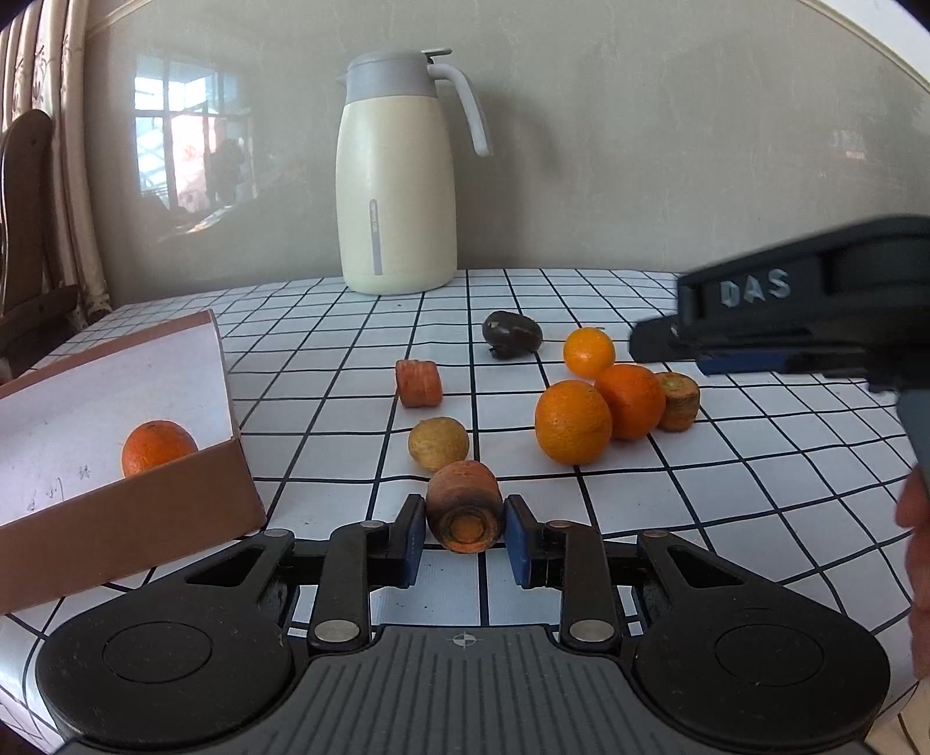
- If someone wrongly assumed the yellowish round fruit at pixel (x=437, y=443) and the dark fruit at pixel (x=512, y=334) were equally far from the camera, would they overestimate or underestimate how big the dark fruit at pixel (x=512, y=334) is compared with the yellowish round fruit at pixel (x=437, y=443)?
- Underestimate
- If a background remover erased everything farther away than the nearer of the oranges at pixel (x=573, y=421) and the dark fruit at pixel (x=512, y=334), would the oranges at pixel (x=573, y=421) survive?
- Yes
